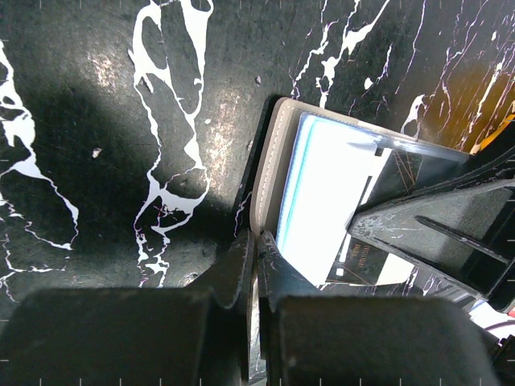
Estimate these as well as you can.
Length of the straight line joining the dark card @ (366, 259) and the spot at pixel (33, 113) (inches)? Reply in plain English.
Looks like 7.2in.

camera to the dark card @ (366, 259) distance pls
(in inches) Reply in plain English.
I'd estimate 7.7in.

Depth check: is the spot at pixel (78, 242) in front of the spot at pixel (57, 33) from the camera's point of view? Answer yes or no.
no

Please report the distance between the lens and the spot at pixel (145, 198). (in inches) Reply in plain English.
Looks like 4.5in.

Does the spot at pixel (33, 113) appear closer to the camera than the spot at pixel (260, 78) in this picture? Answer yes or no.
yes

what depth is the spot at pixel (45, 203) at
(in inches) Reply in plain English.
3.7in.

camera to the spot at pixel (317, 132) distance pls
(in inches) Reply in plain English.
Roughly 5.4in from the viewpoint.

